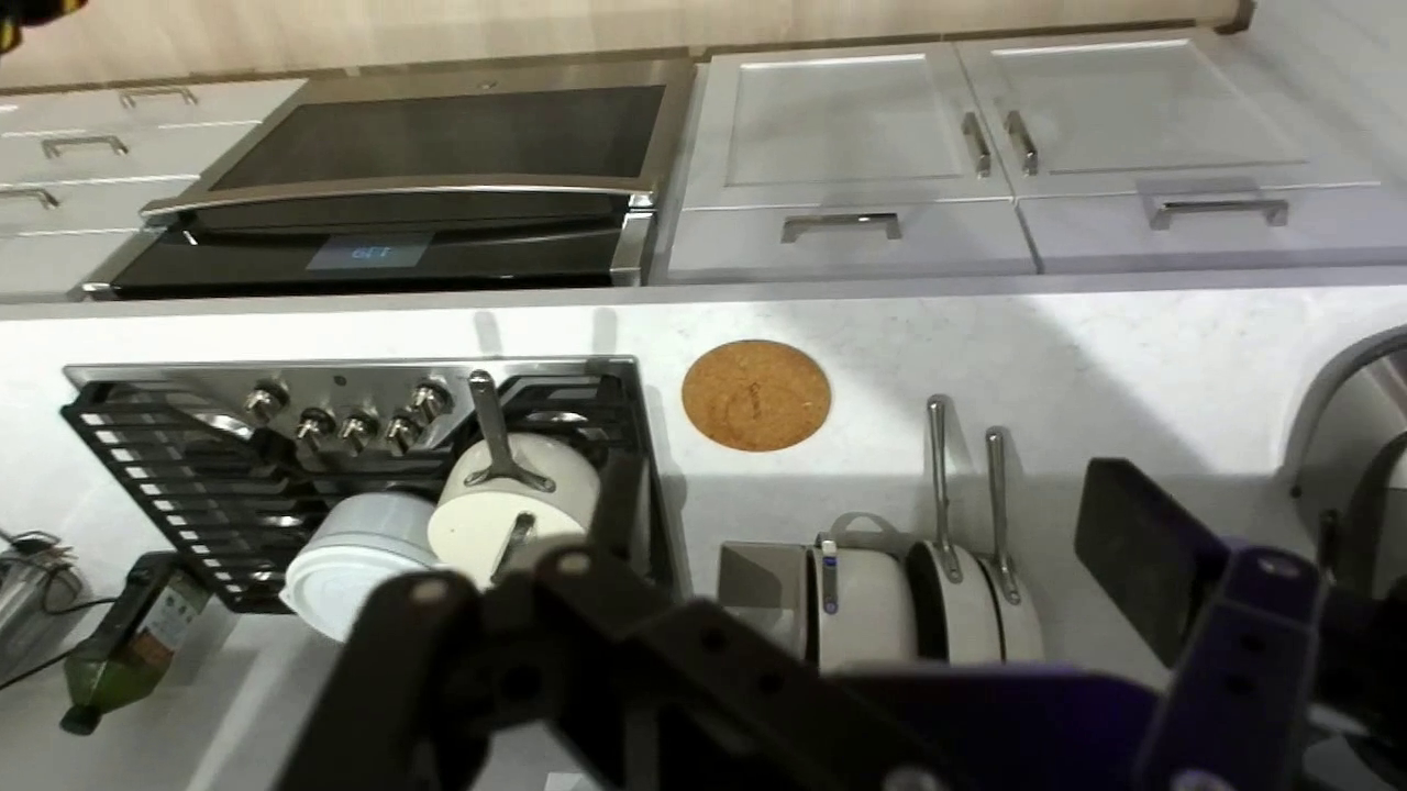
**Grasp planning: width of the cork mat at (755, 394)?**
0.182m

